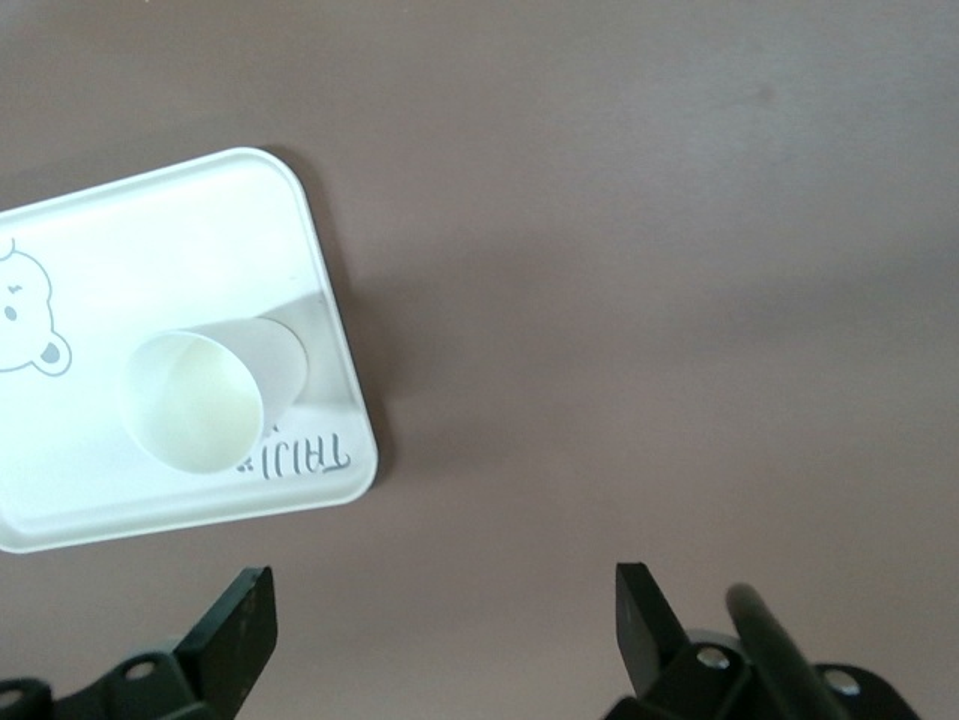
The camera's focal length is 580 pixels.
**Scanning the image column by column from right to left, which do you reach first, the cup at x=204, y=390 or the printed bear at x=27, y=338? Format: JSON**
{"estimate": "the cup"}

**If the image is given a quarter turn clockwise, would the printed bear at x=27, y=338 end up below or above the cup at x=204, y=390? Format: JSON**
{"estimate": "above"}

